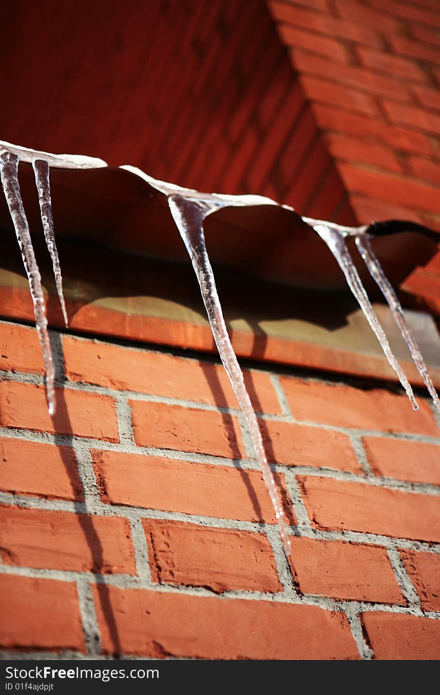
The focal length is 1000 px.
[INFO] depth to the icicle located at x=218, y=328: 1062 millimeters
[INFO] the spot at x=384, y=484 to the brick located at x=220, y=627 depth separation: 194 millimeters
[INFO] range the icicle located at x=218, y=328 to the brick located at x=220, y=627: 313 millimeters
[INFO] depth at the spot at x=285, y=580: 972 millimeters
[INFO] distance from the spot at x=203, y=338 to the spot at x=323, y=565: 295 millimeters
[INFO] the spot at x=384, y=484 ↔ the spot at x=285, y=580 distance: 194 millimeters
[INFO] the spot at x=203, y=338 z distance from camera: 1142 millimeters
